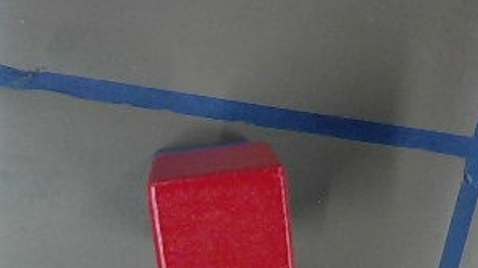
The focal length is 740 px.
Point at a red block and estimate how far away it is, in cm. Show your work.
Pixel: (218, 197)
Edges: (154, 231), (289, 216)
Apparent span = √((289 - 154)² + (231 - 216)²) = 136 px
True span ≈ 4.8 cm
Distance = focal length × true span / apparent span = 740 × 4.8 / 136 = 26.1 cm
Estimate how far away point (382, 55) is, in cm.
34.2
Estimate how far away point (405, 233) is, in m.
0.367
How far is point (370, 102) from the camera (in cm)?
34.8
